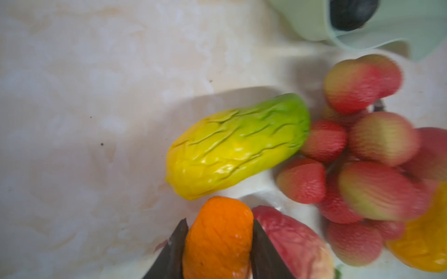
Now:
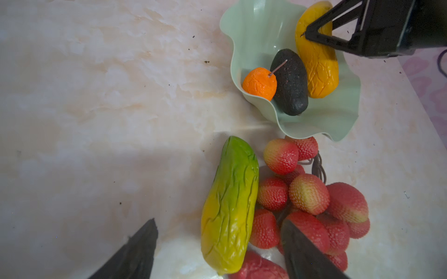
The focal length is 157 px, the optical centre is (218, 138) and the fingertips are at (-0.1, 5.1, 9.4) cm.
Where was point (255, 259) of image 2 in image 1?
[275, 216]
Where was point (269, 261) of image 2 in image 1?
[295, 221]
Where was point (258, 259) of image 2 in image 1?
[279, 217]
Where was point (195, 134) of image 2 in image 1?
[200, 56]
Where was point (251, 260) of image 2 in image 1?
[271, 218]
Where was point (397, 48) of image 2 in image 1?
out of view
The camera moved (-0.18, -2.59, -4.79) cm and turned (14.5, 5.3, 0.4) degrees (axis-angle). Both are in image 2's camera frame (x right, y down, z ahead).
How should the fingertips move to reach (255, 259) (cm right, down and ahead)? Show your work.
Match in image 1: (275, 216)
Lens distortion: small
Without the rotation = (275, 216) rotated by (-14.5, -5.3, -0.4) degrees = (268, 270)
Disparity in x = 268 - 255 = 13 px
Pixels from centre = 268 - 218 = 50 px
Depth = (focal length · move right - pixels from centre · move ahead) / disparity = (157 · (-0.18) - 50 · (-4.79)) / 13 = (-28.26 - (-239.5)) / 13 = 211.24 / 13 = 16.2 cm
Right of the camera ≈ 3.9 cm
Down from the camera ≈ 11.6 cm
Offset = (right, down, depth) - fingertips = (3.9, 11.6, 16.2) - (-0.1, 5.1, 9.4) = (4.0, 6.5, 6.8) cm
Is that point where the fingertips would close? no
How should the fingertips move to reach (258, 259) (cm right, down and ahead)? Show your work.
Match in image 1: (279, 217)
Lens distortion: small
Without the rotation = (279, 217) rotated by (-14.5, -5.3, -0.4) degrees = (273, 271)
Disparity in x = 273 - 258 = 15 px
Pixels from centre = 273 - 218 = 55 px
Depth = (focal length · move right - pixels from centre · move ahead) / disparity = (157 · (-0.18) - 55 · (-4.79)) / 15 = (-28.26 - (-263.45)) / 15 = 235.19 / 15 = 15.7 cm
Right of the camera ≈ 4.0 cm
Down from the camera ≈ 11.4 cm
Offset = (right, down, depth) - fingertips = (4.0, 11.4, 15.7) - (-0.1, 5.1, 9.4) = (4.1, 6.3, 6.3) cm
Is that point where the fingertips would close? no
